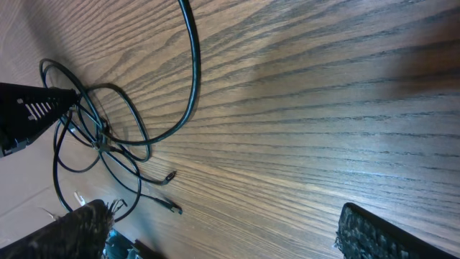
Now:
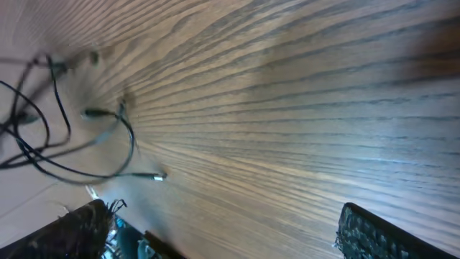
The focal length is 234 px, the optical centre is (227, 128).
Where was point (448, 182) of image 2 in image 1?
[427, 195]
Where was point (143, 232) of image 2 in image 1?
[133, 241]
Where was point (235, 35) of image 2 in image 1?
[227, 51]
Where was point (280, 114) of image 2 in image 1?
[270, 127]
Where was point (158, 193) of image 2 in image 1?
[149, 201]
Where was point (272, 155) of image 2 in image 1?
[263, 166]
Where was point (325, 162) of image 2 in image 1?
[313, 174]
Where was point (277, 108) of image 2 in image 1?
[267, 122]
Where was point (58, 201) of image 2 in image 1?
[46, 209]
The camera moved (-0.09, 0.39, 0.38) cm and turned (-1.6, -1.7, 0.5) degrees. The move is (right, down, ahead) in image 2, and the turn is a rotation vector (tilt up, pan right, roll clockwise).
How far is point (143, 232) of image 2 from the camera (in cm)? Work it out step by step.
Same point in image 1: (133, 241)
Lens distortion: small
Corrected for the turn = (133, 241) rotated by (1.6, 1.7, -0.5) degrees = (143, 233)
Parallax in y = 233 - 232 = 1 px, too small to triangulate
Depth ~ 70.1 cm
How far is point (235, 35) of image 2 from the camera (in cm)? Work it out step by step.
Same point in image 1: (227, 51)
Lens distortion: small
Corrected for the turn = (227, 51) rotated by (1.6, 1.7, -0.5) degrees = (233, 44)
Parallax in y = 44 - 35 = 9 px, too small to triangulate
Depth ~ 14.0 cm
